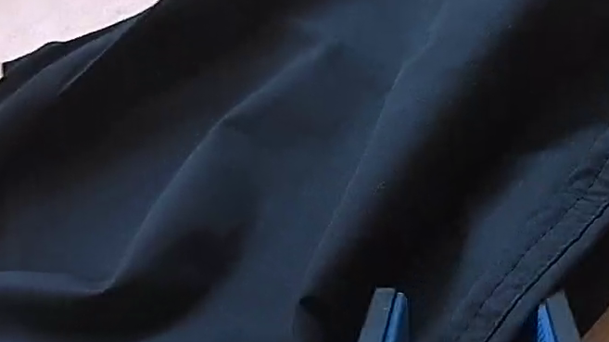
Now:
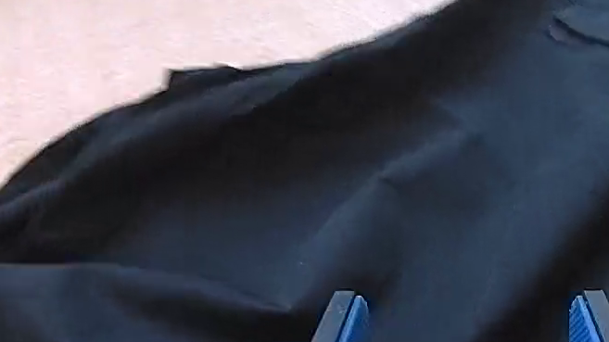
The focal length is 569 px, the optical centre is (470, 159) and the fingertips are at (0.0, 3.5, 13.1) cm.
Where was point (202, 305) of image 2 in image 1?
[30, 300]
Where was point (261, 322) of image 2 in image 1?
[89, 307]
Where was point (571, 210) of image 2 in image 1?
[443, 104]
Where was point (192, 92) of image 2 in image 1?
[23, 80]
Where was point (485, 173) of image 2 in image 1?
[349, 88]
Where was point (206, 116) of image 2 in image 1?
[34, 101]
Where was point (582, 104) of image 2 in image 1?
out of view
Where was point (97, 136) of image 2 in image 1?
out of view
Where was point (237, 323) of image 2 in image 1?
[68, 313]
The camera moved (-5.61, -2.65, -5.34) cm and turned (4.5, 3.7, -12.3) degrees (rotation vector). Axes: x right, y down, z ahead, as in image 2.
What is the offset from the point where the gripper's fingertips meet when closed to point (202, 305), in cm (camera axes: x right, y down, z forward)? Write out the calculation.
Match in image 1: (30, 300)
Lens distortion: too large to triangulate
Depth by eye ≈ 16.5 cm
Right of the camera ≈ -8.7 cm
Down from the camera ≈ 4.7 cm
From the fingertips = (right, down, depth) − fingertips = (-8.7, 4.7, 16.5) − (0.0, 3.5, 13.1) = (-8.7, 1.2, 3.4) cm
Between the fingers? no
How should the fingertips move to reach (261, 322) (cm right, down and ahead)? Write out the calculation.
Match in image 1: (89, 307)
Lens distortion: too large to triangulate
Depth by eye ≈ 17.2 cm
Right of the camera ≈ -6.8 cm
Down from the camera ≈ 5.3 cm
From the fingertips = (right, down, depth) − fingertips = (-6.8, 5.3, 17.2) − (0.0, 3.5, 13.1) = (-6.8, 1.8, 4.1) cm
Between the fingers? no
